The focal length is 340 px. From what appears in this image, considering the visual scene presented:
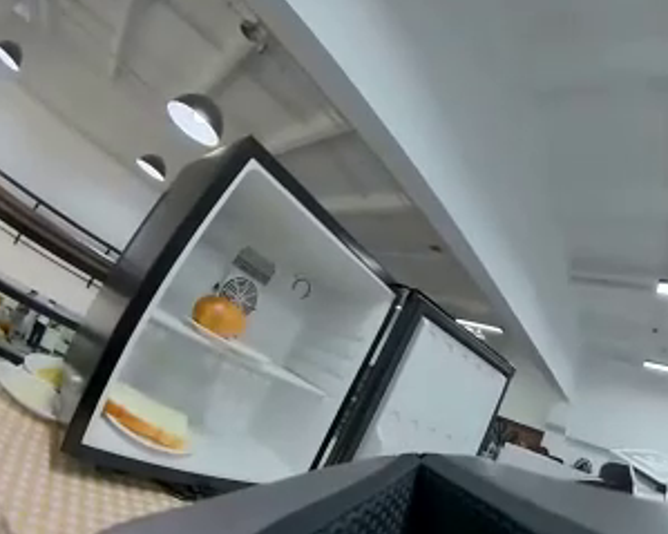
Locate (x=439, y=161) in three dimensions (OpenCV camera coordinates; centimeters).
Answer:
(59.4, -63.1, 188.4)

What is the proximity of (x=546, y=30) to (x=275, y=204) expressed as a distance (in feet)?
8.597

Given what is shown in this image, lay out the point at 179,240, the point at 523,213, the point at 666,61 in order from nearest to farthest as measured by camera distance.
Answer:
the point at 179,240, the point at 666,61, the point at 523,213

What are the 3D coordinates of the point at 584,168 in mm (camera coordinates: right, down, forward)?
(2267, -989, 2532)

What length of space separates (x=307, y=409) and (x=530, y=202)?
286.4 centimetres

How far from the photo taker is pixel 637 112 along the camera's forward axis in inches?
72.02

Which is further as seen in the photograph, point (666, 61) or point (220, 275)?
point (666, 61)

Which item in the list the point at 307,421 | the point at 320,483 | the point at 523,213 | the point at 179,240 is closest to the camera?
the point at 320,483

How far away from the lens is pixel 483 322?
522.0 centimetres

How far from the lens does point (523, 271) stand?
2779 millimetres

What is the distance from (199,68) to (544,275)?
4517mm

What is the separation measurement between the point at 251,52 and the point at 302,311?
3.441 m

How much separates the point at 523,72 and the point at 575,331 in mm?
3926

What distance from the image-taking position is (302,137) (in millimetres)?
4125

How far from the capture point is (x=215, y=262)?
2.150 feet

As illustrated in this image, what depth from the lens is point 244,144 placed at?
17.81 inches

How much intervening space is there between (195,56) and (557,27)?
141.42 inches

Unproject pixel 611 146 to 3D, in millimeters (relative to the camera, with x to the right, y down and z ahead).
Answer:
(2294, -1120, 2193)

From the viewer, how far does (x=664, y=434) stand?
11.042 ft

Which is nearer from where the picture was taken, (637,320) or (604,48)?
(604,48)

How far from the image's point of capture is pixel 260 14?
1335mm

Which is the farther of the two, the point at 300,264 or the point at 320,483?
the point at 300,264

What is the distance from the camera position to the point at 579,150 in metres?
2.435
